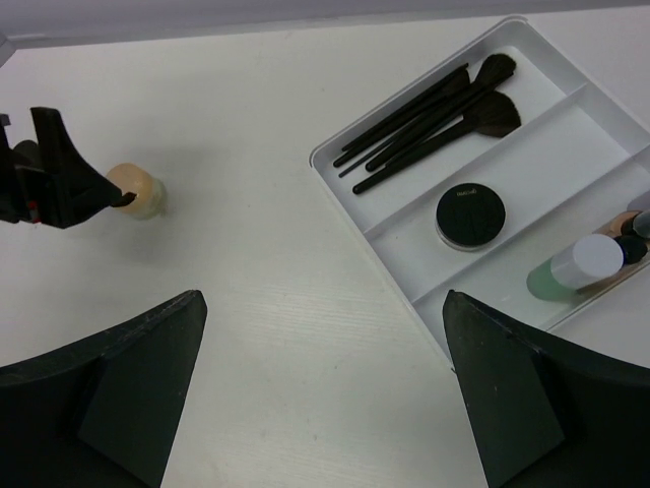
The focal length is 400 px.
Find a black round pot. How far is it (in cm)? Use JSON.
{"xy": [469, 216], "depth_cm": 37.3}
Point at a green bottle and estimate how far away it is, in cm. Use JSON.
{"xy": [568, 270], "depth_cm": 27.7}
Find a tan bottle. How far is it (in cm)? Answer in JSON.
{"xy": [619, 223], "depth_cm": 32.0}
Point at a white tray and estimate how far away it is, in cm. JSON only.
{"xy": [406, 276], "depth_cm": 39.8}
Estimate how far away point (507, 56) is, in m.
0.415
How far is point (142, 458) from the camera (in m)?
0.100
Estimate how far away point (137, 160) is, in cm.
51.3
